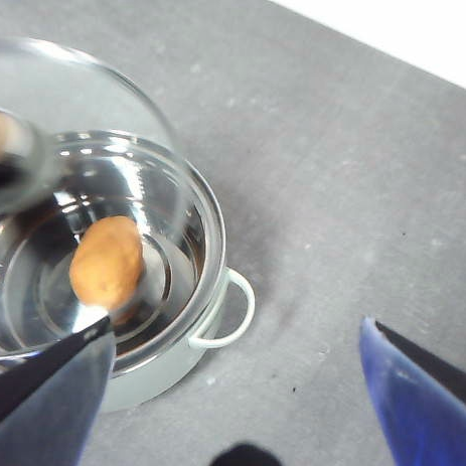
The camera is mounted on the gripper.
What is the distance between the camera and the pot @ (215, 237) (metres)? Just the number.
0.392
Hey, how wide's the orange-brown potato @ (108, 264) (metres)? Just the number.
0.064
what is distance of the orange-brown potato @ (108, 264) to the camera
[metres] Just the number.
0.404
